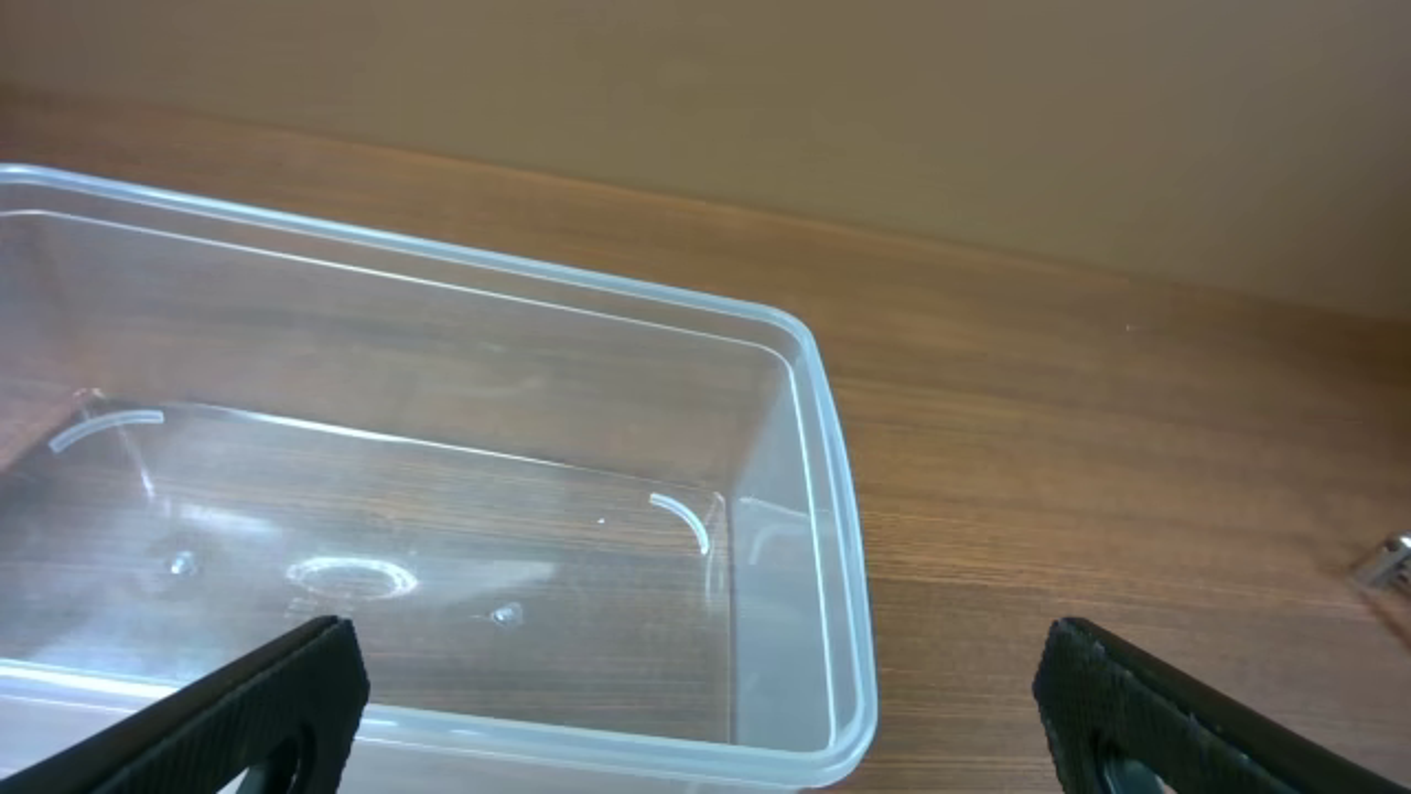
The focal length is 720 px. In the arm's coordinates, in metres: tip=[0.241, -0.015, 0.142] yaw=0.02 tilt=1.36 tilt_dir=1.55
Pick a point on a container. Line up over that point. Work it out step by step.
Container: at (481, 451)
Where the gripper would land: below the image
Offset right in the image ≈ -0.074 m
Offset up in the image ≈ 0.191 m
Image right, in the arm's axes = (cos(yaw), sin(yaw)) = (cos(0.02), sin(0.02)) = (1.000, 0.020)
Image up, in the arm's axes = (-sin(yaw), cos(yaw)) = (-0.020, 1.000)
Move = offset right × image right + offset up × image up = -0.074 × (1.000, 0.020) + 0.191 × (-0.020, 1.000) = (-0.078, 0.190) m
New position = tip + move = (0.241, -0.015) + (-0.078, 0.190) = (0.163, 0.175) m
Length of the move = √((-0.078)² + 0.190²) = 0.205 m
Lined up already (within 0.02 m)? 0.205 ≥ 0.02, so no
